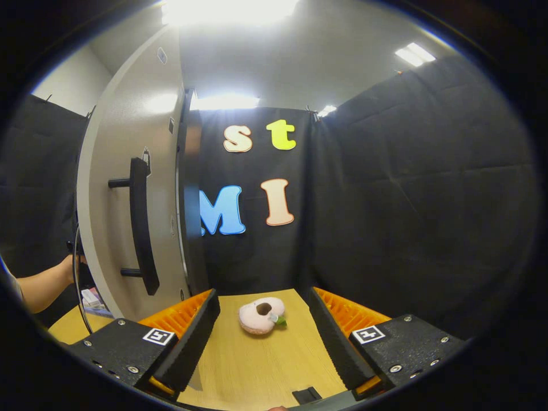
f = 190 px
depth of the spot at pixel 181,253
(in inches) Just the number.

16.4

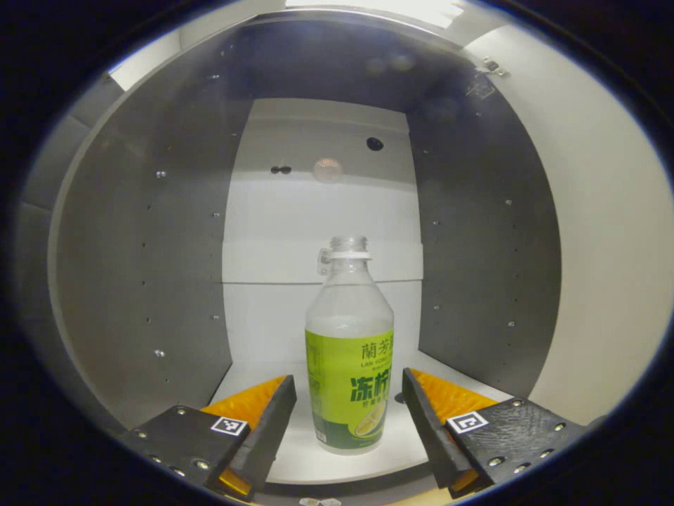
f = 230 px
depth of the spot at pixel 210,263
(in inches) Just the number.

11.3

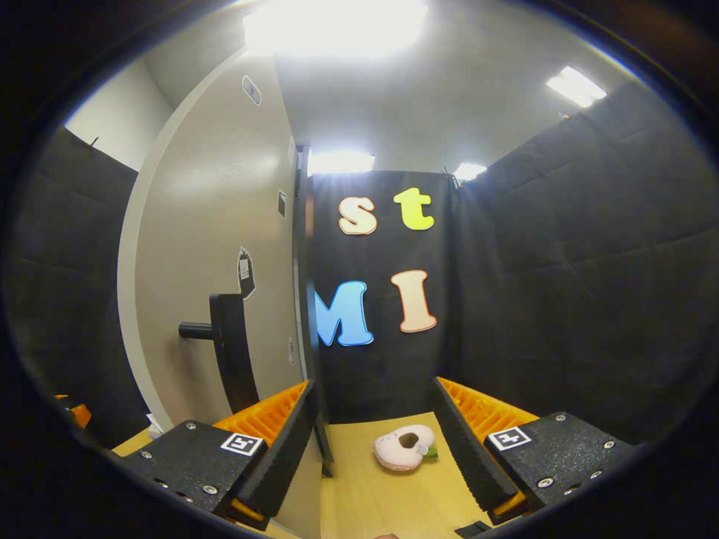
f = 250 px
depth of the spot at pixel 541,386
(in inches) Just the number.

22.5

